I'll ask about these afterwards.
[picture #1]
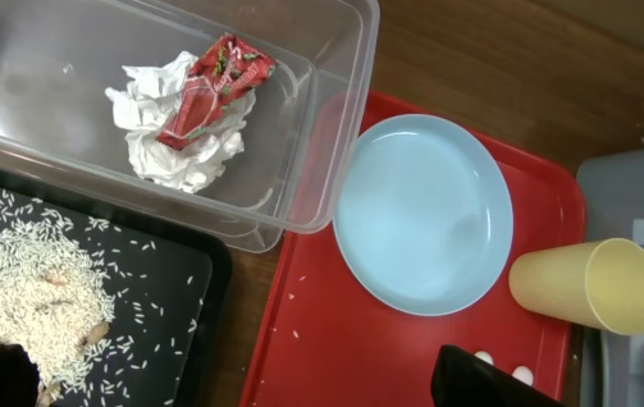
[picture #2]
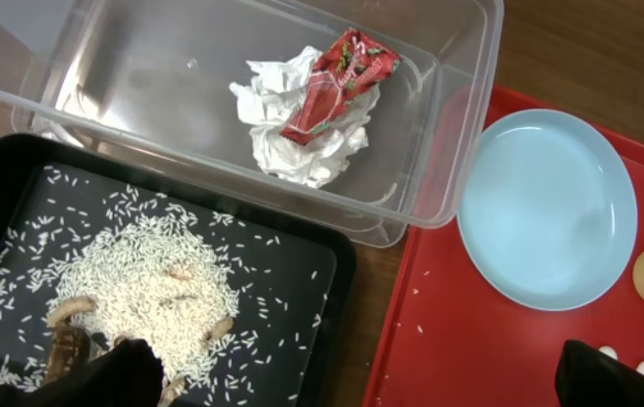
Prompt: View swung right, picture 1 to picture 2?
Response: No.

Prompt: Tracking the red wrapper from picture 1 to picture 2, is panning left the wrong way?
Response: Yes.

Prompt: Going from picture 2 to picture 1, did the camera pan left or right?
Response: Right.

